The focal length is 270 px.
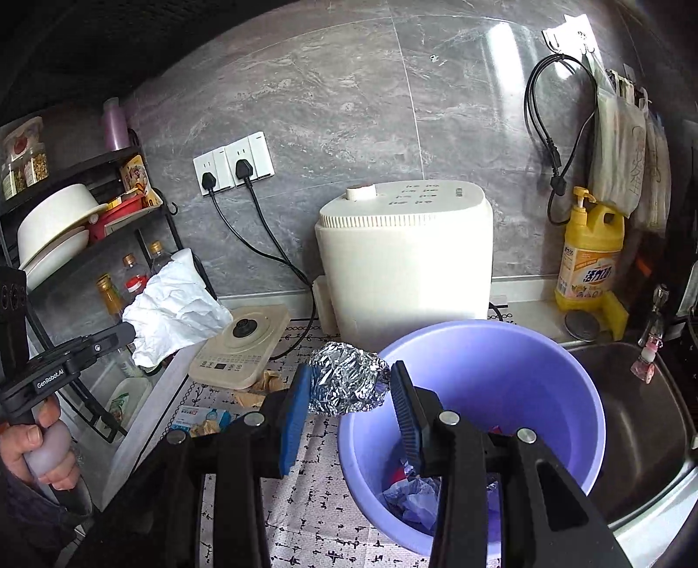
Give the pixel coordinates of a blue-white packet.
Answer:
(201, 417)

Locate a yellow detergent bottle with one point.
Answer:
(588,258)

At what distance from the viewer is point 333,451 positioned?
1.007 feet

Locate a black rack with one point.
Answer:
(67, 176)

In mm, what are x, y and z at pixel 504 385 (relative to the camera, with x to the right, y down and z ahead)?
(153, 84, 222)

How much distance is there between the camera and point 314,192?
45.1cm

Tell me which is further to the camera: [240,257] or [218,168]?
[240,257]

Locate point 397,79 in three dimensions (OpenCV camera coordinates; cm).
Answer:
(7.6, -35.0, 31.5)

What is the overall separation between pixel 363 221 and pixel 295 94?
31.5cm

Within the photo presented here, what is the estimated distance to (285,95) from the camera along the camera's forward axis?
0.35 meters

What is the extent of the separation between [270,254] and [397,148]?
32.4 centimetres

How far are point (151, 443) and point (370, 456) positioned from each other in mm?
412

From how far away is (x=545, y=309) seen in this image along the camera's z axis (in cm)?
43.4

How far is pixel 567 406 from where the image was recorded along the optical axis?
0.15m

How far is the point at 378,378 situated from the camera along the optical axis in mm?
125

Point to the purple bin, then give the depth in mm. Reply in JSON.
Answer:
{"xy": [567, 393], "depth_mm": 153}

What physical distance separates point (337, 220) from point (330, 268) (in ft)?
0.20

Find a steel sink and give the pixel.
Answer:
(641,419)

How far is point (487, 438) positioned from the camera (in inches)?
2.71

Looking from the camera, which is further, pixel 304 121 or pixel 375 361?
pixel 304 121

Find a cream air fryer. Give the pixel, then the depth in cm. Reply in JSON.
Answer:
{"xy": [405, 261], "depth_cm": 24.3}

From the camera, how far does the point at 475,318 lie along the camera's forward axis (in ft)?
0.89

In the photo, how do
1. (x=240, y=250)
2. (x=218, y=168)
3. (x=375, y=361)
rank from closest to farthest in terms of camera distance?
(x=375, y=361) < (x=218, y=168) < (x=240, y=250)
